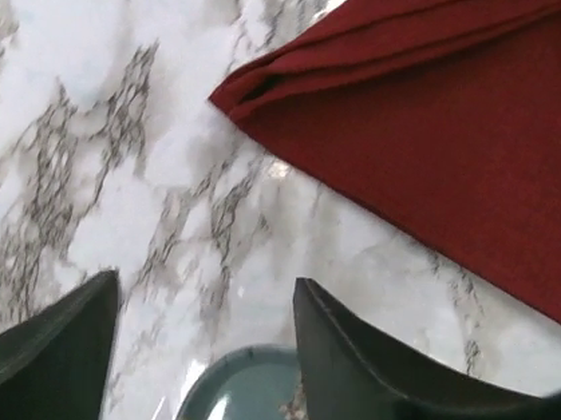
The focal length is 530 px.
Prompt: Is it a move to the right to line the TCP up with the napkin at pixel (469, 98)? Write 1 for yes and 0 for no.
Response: 1

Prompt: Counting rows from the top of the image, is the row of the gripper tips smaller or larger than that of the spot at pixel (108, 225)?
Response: larger

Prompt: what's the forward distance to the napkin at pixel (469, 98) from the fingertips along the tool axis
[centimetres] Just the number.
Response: 13.2

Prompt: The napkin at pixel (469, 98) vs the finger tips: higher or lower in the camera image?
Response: higher

